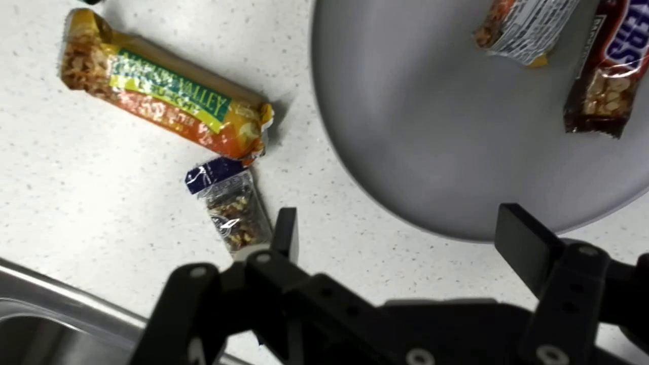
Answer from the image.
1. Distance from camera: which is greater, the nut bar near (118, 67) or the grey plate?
grey plate
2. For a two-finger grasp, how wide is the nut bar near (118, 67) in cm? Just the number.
4
